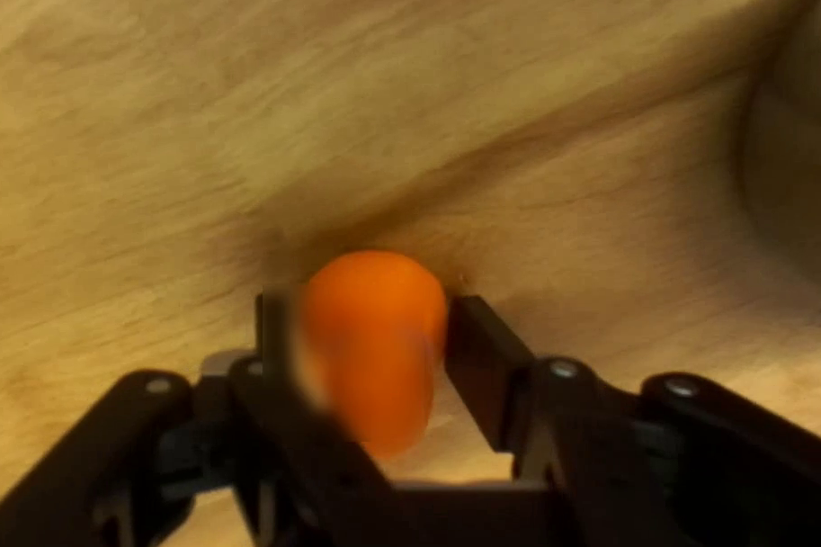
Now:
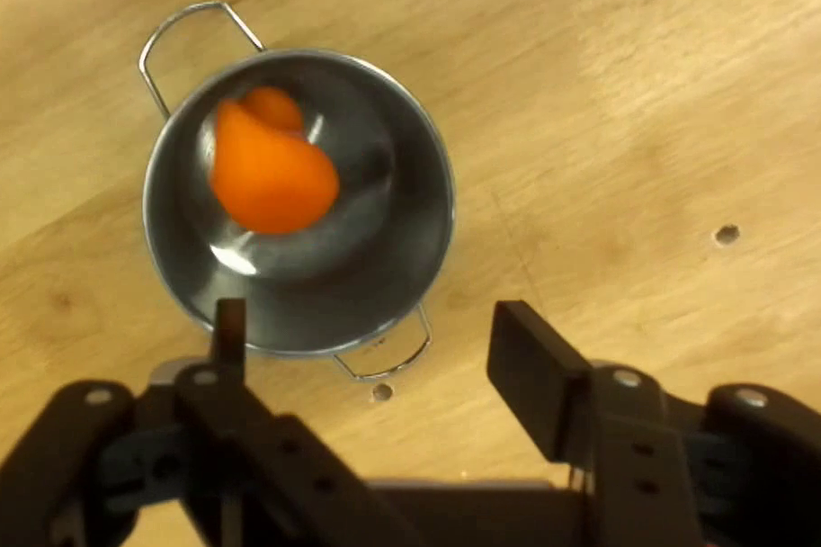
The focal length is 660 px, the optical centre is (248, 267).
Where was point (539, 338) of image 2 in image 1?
on the gripper
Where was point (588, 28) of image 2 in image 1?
out of view
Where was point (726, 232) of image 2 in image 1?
out of view
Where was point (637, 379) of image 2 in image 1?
on the gripper
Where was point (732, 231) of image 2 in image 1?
out of view
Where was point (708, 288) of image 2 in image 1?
out of view
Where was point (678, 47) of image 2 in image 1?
out of view
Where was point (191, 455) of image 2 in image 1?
on the gripper
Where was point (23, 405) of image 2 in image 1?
hidden
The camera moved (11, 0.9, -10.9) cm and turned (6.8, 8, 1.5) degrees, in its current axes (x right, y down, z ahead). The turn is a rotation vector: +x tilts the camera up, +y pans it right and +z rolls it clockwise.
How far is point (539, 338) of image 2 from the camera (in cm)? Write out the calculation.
Same point in image 1: it moves with the camera, so can't triangulate
Depth: about 14.0 cm
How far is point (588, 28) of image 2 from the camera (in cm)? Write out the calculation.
Same point in image 1: out of view, so can't triangulate
Depth: about 24.4 cm
